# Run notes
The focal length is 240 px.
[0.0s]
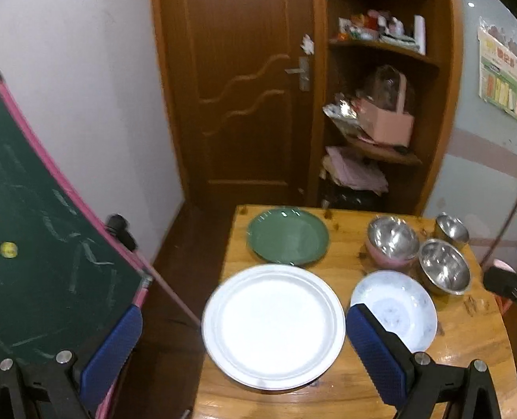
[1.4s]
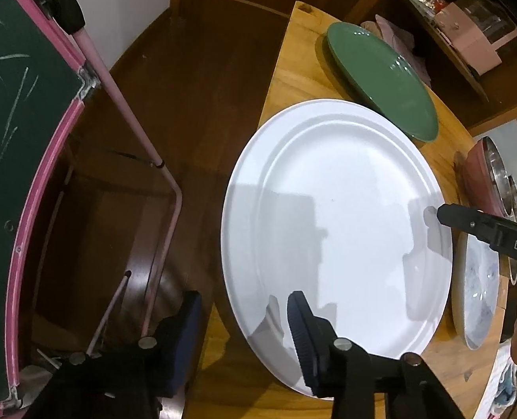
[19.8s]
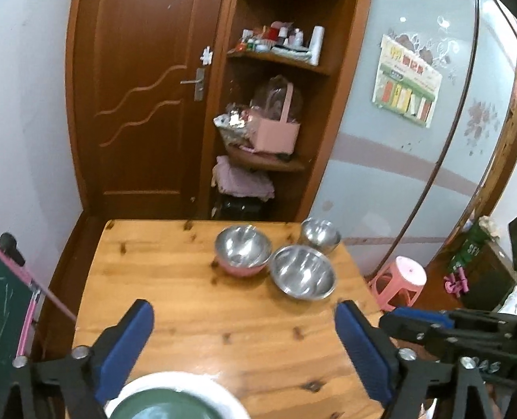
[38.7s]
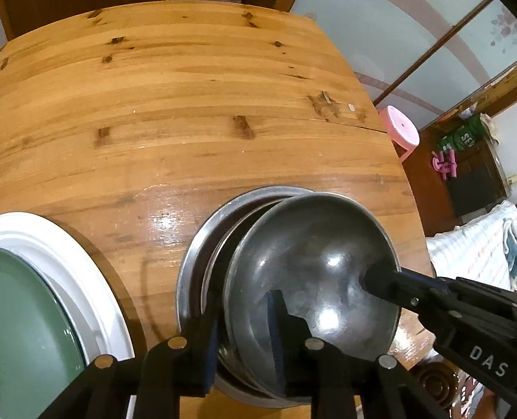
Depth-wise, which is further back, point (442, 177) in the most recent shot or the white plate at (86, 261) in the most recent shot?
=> point (442, 177) in the most recent shot
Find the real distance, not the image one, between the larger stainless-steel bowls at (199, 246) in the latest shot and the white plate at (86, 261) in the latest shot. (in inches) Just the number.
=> 3
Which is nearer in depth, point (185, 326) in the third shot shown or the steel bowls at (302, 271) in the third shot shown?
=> point (185, 326) in the third shot shown
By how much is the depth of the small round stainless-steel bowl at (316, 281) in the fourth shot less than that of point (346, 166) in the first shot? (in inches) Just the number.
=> 41
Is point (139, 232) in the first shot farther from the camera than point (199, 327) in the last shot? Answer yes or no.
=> yes
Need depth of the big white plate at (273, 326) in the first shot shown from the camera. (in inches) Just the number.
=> 14
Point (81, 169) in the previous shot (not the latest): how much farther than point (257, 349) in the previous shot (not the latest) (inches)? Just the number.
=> 35
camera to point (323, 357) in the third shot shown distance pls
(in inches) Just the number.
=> 15
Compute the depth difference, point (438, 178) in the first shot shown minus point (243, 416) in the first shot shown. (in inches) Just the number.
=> 21
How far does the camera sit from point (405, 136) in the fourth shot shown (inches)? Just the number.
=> 40
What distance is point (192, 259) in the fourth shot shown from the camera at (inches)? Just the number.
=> 5
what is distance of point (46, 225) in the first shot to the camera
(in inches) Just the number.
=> 13
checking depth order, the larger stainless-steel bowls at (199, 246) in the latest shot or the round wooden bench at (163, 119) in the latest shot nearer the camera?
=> larger stainless-steel bowls
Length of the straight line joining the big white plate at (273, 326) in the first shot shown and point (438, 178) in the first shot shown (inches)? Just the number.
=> 35
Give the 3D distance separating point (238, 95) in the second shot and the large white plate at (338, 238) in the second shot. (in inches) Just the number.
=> 38
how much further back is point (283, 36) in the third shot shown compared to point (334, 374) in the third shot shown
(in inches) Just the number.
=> 22
